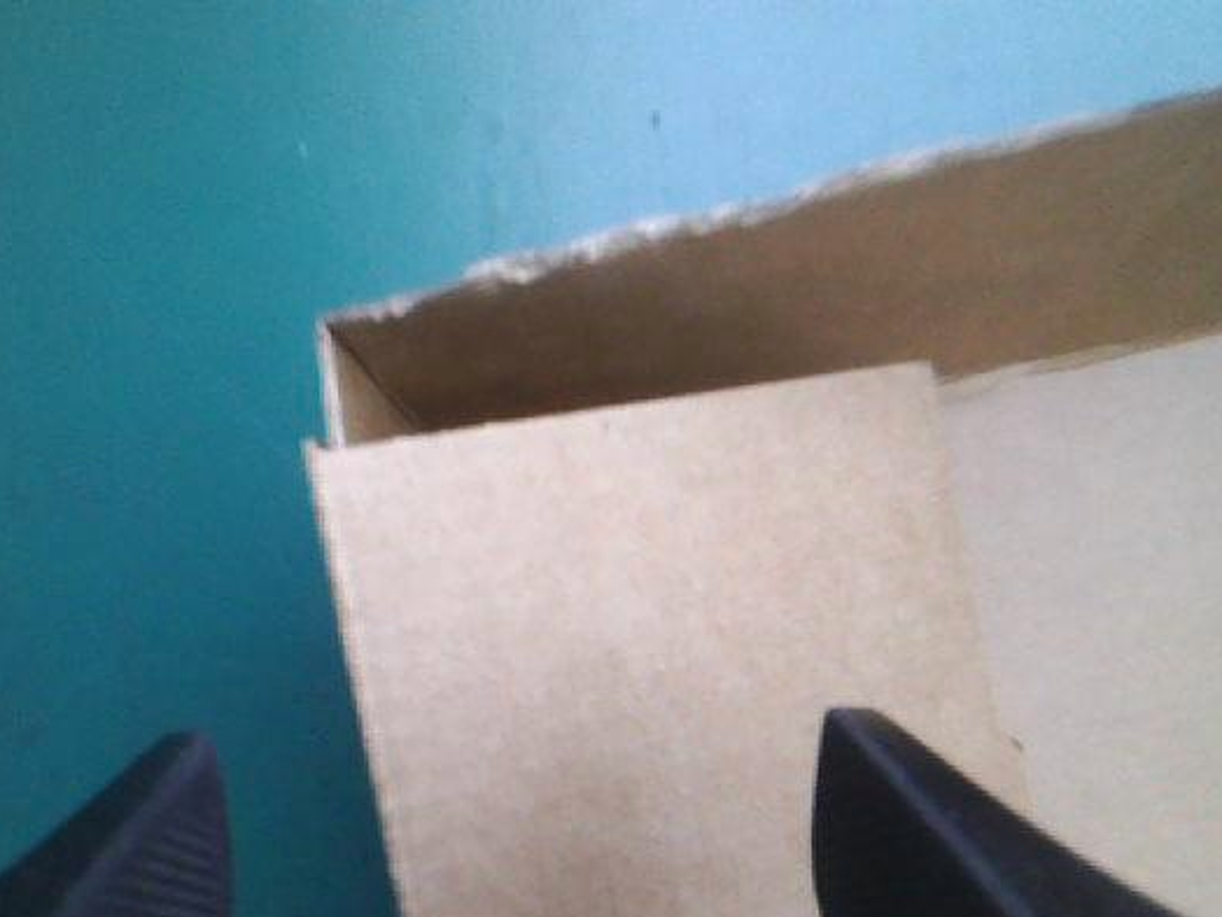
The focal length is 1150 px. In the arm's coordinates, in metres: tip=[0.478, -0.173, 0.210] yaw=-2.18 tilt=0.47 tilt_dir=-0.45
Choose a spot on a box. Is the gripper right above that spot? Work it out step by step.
Box: at (672, 488)
Where the gripper would land: (533, 776)
Offset right in the picture: about 0.019 m
Offset up in the picture: about 0.036 m
Picture right, in the arm's axes = (cos(yaw), sin(yaw)) = (cos(-2.18), sin(-2.18)) = (-0.572, -0.820)
Picture up, in the arm's axes = (-sin(yaw), cos(yaw)) = (0.820, -0.572)
Move = offset right * picture right + offset up * picture up = 0.019 * (-0.572, -0.820) + 0.036 * (0.820, -0.572) = (0.019, -0.036) m
Target = tip + move = (0.478, -0.173) + (0.019, -0.036) = (0.497, -0.209) m
Distance to move = sqrt(0.019^2 + (-0.036)^2) = 0.041 m
Lined up (within 0.02 m)? 0.041 >= 0.02, so no
